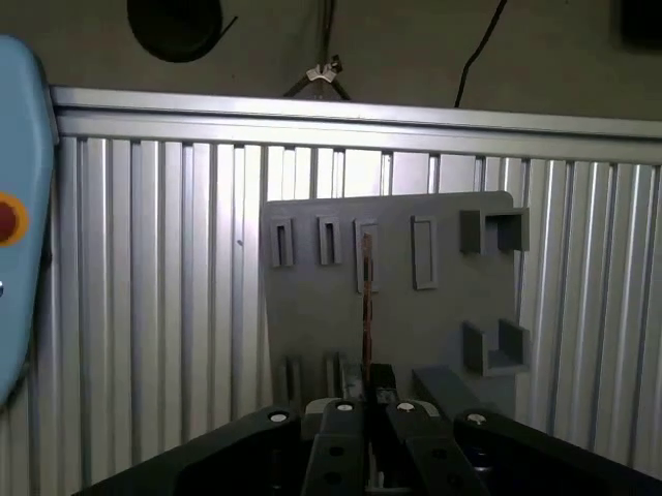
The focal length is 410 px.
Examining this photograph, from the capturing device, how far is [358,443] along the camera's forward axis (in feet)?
0.311

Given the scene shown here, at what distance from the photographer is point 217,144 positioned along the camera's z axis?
0.320 meters

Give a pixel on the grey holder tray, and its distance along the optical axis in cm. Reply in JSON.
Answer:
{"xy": [414, 321], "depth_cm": 33.6}

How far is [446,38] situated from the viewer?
1.122m

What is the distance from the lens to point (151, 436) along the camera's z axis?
0.332 meters

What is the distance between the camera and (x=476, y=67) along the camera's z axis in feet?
3.758

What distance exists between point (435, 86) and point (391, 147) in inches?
35.98

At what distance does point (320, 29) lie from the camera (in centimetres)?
109.3

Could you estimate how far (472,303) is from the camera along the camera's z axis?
33.9 cm

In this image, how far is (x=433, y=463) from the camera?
0.085m

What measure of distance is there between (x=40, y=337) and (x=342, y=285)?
24.2 centimetres

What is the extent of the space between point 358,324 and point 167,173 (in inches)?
7.61

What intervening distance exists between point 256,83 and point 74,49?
18.62 inches

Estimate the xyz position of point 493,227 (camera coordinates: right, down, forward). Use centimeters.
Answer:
(13.4, -2.0, 33.6)

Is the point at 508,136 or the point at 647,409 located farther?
the point at 647,409

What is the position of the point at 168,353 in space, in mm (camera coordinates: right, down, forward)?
(-132, 82, 328)

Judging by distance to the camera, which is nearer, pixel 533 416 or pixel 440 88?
pixel 533 416

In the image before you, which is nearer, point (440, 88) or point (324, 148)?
point (324, 148)
